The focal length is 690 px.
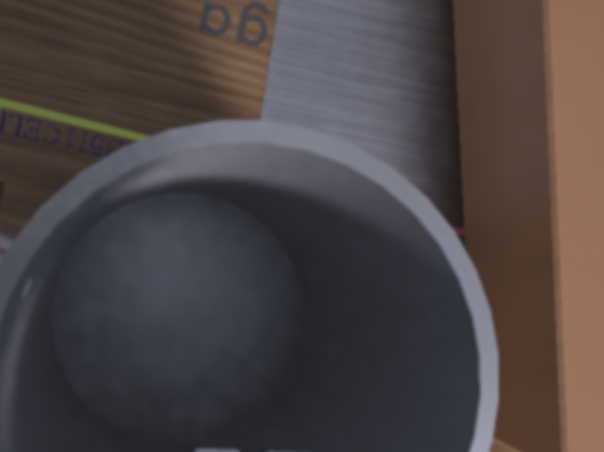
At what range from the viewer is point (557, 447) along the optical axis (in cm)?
17.6

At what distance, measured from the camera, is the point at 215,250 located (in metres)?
0.193

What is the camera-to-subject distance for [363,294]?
149 mm

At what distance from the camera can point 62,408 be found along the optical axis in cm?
15.4

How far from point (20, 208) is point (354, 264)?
0.095 meters

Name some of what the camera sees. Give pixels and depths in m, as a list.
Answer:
- mug [206, 356]: 0.191 m

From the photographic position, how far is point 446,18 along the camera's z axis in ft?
0.711

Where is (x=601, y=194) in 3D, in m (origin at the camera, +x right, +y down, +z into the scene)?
(0.073, -0.007, 0.177)

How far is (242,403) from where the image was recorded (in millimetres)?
193

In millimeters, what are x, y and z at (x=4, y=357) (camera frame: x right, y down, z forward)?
(-44, 20, 99)

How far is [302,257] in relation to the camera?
7.27 inches

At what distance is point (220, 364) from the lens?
0.192 metres
